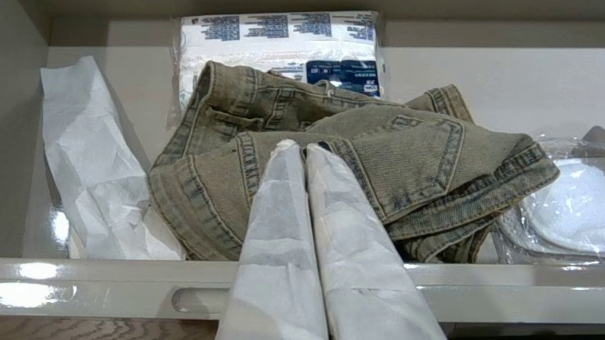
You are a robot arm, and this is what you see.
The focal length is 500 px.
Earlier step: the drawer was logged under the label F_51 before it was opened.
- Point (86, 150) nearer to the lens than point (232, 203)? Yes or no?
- no
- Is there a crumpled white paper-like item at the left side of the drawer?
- Yes, there is.
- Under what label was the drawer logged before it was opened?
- The drawer was logged under the label F_51.
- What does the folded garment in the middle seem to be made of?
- It seems to be made of faded denim.
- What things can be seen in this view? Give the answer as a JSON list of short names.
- ["drawer", "folded denim garment", "white plastic package with printed labels", "crumpled white paper-like item", "white item in clear plastic", "white-wrapped gripper fingers"]
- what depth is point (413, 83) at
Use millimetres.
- approx. 513 mm
